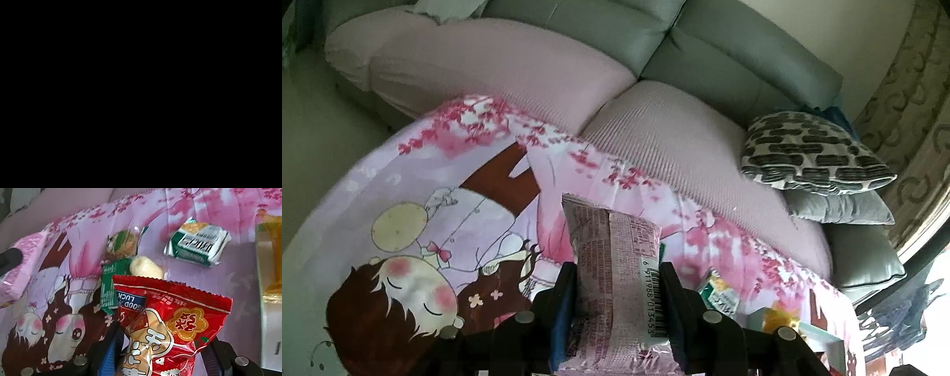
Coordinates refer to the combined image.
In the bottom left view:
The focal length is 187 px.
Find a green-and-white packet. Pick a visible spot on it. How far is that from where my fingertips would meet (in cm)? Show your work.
Where the fingertips would meet: at (159, 327), depth ≈ 12.9 cm
Green-and-white packet: at (197, 244), depth ≈ 21.7 cm
Forward = object depth − fingertip depth = 21.7 − 12.9 = 8.8 cm
Right of the fingertips ≈ 4.6 cm
Down from the fingertips ≈ -7.5 cm
Straight-line distance = √(forward² + right² + down²) = √(8.8² + 4.6² + (-7.5)²) = 12.4 cm
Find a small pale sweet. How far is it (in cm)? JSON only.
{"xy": [144, 267], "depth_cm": 21.9}
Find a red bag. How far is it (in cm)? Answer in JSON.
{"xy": [170, 335], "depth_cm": 9.2}
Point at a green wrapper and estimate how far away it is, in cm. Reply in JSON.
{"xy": [108, 287], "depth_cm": 23.2}
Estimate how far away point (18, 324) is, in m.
0.291
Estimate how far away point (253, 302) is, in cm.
18.0
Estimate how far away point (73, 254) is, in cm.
33.2
